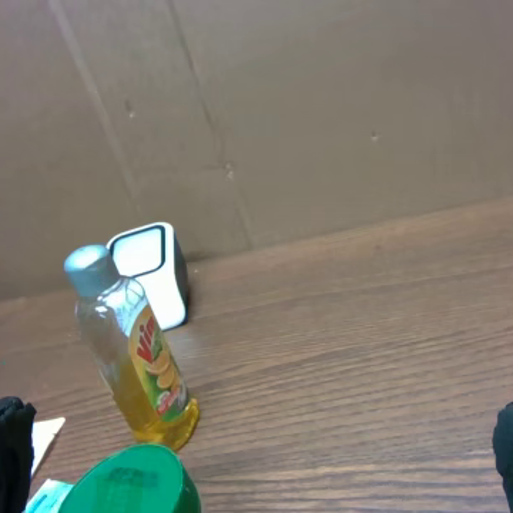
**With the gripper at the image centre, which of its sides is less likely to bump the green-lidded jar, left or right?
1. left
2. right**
2

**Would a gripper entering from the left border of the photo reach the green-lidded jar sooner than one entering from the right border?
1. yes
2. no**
1

